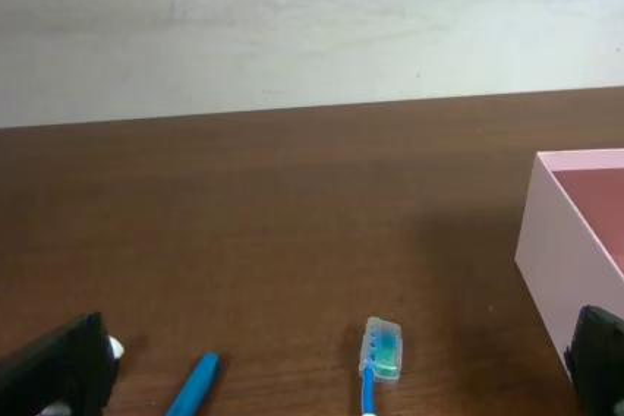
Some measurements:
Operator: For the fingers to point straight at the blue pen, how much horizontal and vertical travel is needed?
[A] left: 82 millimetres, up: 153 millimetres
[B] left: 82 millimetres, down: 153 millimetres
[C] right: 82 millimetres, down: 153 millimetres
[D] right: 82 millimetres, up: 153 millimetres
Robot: [B] left: 82 millimetres, down: 153 millimetres
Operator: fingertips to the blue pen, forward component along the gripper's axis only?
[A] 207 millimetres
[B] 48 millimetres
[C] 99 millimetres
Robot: [C] 99 millimetres
